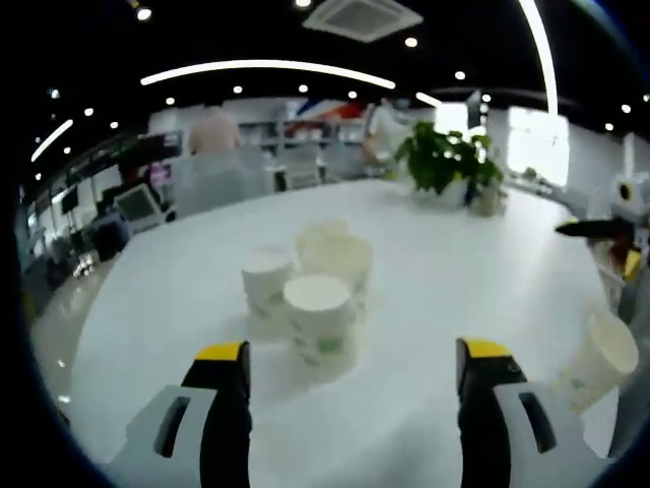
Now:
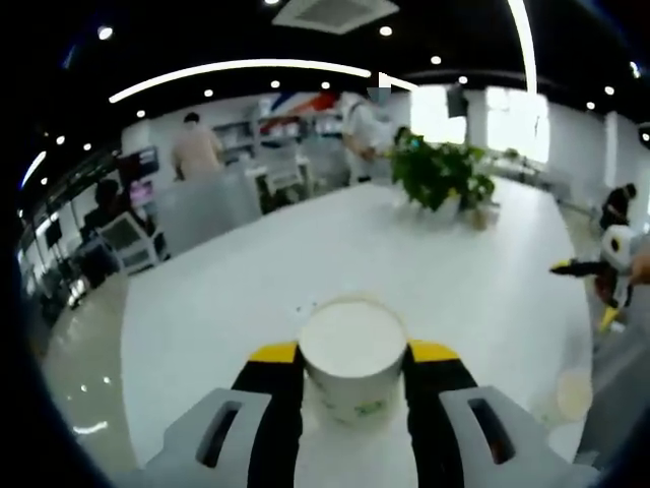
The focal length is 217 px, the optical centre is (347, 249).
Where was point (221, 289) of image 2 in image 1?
[215, 239]
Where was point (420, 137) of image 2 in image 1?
[429, 125]
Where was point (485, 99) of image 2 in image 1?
[508, 119]
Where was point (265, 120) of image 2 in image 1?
[291, 123]
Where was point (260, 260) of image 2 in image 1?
[258, 222]
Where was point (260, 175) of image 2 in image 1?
[279, 171]
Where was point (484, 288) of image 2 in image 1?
[486, 258]
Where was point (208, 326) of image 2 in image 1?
[191, 264]
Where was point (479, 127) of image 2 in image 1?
[501, 146]
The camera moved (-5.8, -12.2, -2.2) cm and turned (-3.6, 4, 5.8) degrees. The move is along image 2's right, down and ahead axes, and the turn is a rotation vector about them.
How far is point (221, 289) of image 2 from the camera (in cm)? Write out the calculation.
In image 1: (215, 239)
Lens distortion: too large to triangulate
Estimated depth ≈ 48.8 cm
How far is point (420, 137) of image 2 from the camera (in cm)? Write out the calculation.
In image 1: (429, 125)
Lens distortion: too large to triangulate
Estimated depth ≈ 68.8 cm
